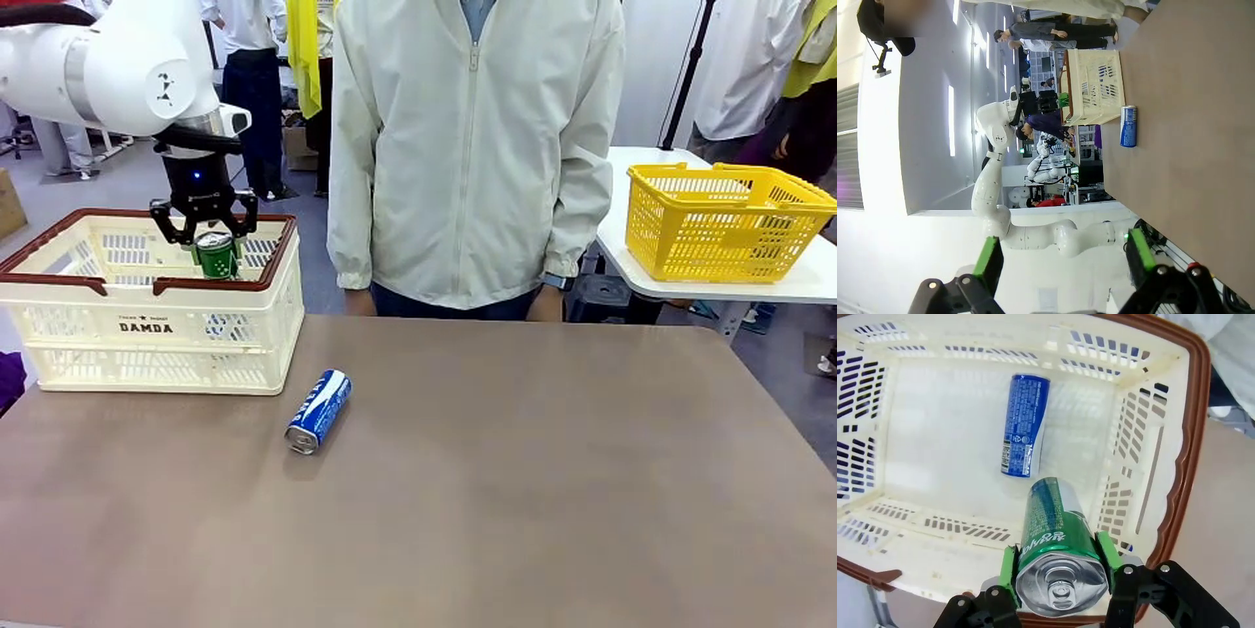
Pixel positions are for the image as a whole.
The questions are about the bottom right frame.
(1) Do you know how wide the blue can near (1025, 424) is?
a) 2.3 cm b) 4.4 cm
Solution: b
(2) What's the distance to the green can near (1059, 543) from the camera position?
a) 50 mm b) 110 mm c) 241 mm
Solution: b
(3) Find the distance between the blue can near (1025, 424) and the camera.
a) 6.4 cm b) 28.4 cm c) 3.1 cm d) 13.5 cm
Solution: b
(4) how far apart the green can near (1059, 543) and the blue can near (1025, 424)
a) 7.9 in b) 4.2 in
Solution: a
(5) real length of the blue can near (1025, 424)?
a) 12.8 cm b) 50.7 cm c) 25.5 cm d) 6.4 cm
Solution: a
